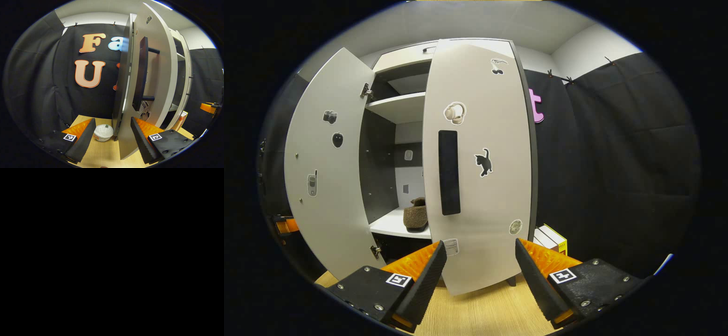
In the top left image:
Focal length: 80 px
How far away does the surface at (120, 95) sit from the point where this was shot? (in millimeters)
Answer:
Close to 357mm.
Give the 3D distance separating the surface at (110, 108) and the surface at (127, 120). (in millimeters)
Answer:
My estimate is 535mm.
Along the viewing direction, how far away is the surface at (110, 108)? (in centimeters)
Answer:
That's 78.3cm.
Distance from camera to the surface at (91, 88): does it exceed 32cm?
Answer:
yes
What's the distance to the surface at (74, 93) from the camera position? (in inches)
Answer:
28.7in, roughly.
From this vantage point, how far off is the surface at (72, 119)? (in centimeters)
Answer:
I'd estimate 74.2cm.
